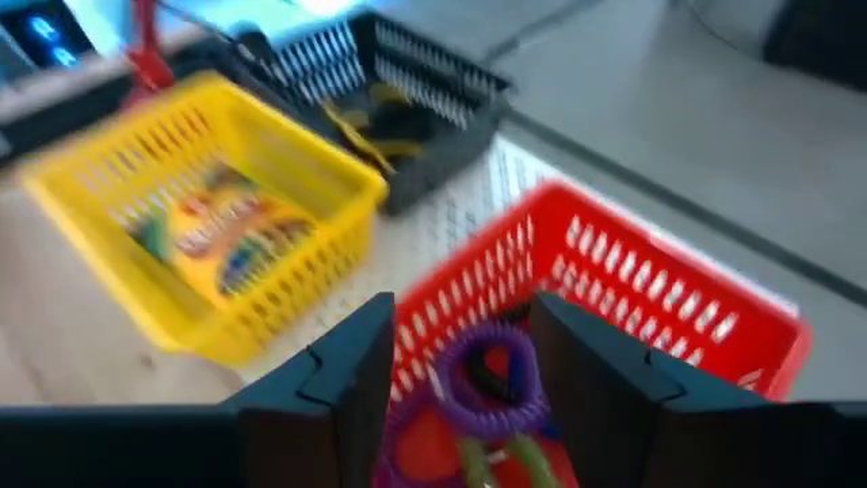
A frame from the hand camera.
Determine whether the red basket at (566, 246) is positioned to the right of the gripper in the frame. Yes
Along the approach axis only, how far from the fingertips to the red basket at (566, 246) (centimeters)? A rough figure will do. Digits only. 10
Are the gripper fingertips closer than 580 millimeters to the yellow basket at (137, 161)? Yes
